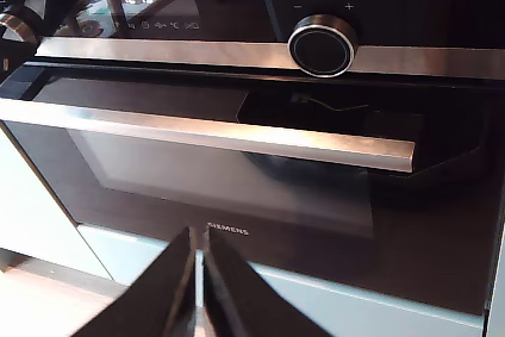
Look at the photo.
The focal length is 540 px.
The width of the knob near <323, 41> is 1.7 inches.
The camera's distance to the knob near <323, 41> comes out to 14.0 inches.
